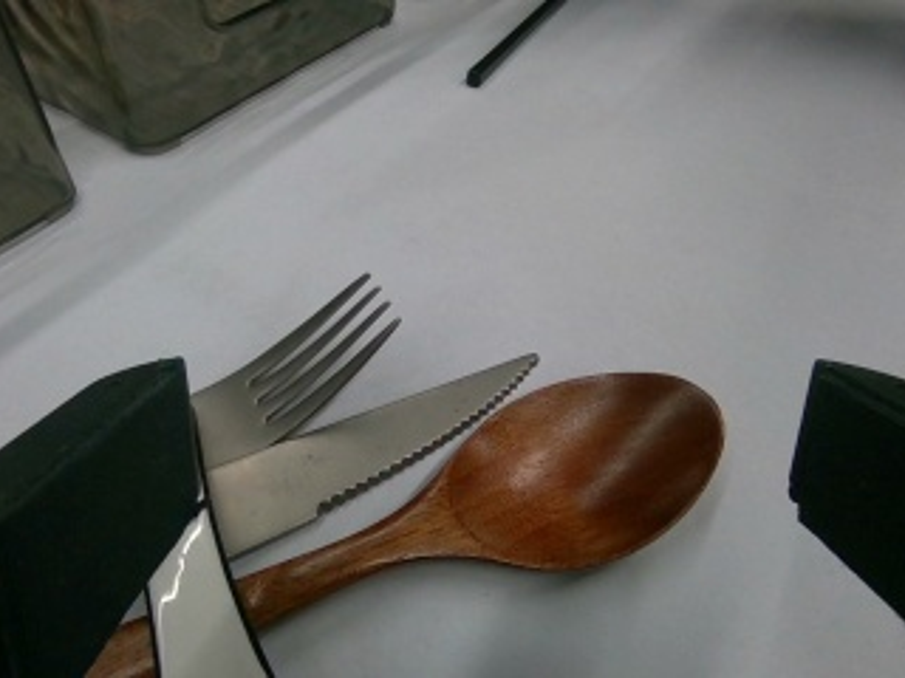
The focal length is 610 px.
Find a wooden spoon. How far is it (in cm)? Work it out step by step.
Location: (575, 467)
Edge pixels: (239, 587), (722, 426)
Apparent size = √((722 − 239)² + (587 − 426)²) = 509 px
True size ≈ 10.7 cm
Depth = focal length × true size ÷ apparent size = 610 × 10.7 ÷ 509 = 12.8 cm
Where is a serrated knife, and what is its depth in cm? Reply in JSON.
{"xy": [380, 456], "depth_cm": 14.2}
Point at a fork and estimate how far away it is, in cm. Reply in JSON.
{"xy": [295, 377], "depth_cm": 15.5}
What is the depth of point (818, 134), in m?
0.265
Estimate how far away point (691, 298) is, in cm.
19.0
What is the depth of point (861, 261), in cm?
21.1
